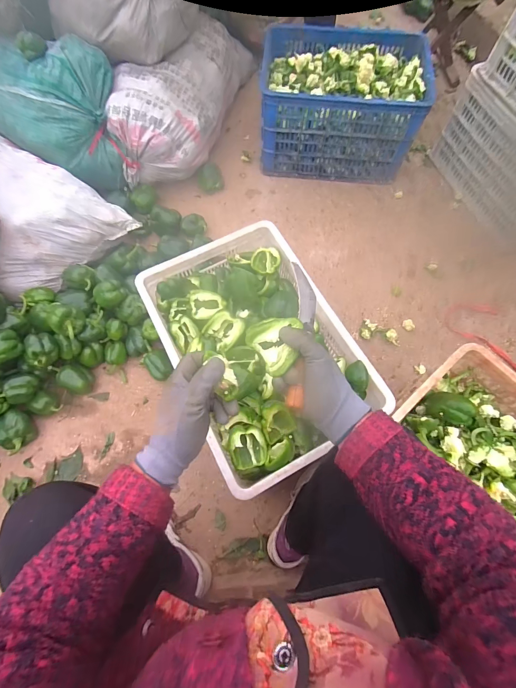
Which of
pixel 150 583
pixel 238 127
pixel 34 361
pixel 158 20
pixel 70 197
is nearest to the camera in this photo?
pixel 150 583

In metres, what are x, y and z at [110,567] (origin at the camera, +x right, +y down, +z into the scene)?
(-0.140, 0.212, 0.299)

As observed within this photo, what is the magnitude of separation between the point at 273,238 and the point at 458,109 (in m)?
0.86

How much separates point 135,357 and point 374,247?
33.58 inches

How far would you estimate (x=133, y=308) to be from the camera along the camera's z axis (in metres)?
0.87

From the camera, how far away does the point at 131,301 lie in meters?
0.87

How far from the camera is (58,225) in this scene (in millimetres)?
846

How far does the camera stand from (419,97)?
0.98 m

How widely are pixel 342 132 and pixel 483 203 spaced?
0.53 meters

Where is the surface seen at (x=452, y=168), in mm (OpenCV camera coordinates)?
(710, -640, 1155)

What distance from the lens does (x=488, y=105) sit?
951 millimetres

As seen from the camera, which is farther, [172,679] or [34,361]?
[34,361]

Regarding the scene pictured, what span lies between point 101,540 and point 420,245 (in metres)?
1.15

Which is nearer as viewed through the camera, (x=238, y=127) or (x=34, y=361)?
(x=34, y=361)

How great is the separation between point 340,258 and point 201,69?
0.81 m

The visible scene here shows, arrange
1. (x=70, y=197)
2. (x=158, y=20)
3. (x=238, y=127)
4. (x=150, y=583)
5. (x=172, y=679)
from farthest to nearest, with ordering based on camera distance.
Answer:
1. (x=238, y=127)
2. (x=158, y=20)
3. (x=70, y=197)
4. (x=150, y=583)
5. (x=172, y=679)

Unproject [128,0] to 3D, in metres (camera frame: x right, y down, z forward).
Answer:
(-0.379, -1.005, 0.927)

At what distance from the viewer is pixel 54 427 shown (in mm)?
864

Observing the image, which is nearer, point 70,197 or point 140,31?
point 70,197

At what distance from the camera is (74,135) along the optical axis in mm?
943

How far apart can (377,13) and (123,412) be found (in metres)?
2.13

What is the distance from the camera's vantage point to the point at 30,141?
93.5 cm

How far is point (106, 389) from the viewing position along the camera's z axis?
2.925 ft
